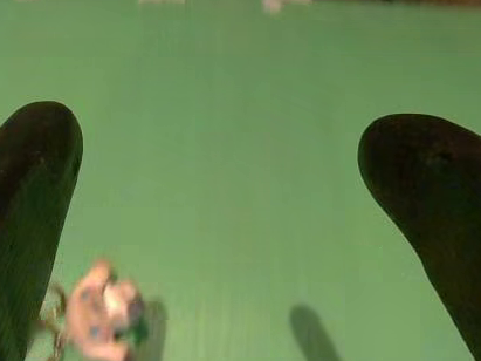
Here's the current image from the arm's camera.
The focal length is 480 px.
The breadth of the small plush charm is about 3 centimeters.
